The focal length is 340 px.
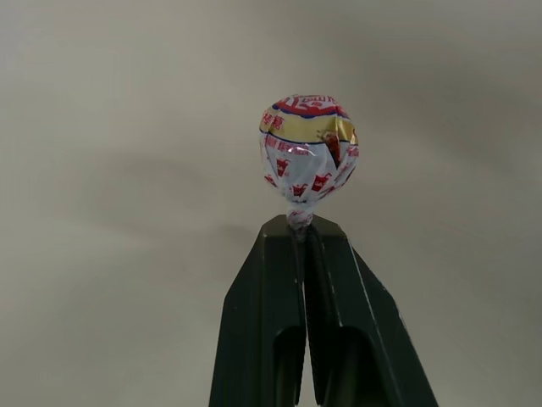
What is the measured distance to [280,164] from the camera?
0.261 feet

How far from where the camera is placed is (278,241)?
77 millimetres

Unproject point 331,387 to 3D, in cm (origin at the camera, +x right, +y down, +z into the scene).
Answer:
(1.2, 3.7, 6.6)

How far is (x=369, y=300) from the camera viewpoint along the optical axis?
0.209ft

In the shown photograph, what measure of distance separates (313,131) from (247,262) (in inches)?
1.32

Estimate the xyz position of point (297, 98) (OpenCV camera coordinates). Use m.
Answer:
(0.007, -0.027, 0.084)

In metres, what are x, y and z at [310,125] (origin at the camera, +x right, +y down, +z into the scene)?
(0.009, -0.019, 0.078)

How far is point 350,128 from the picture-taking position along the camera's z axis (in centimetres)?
8.0

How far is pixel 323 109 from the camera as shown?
80mm

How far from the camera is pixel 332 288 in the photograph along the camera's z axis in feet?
0.211

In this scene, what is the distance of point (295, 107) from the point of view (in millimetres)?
82

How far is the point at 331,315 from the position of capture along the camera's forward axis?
61 mm

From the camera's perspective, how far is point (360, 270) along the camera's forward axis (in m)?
0.070
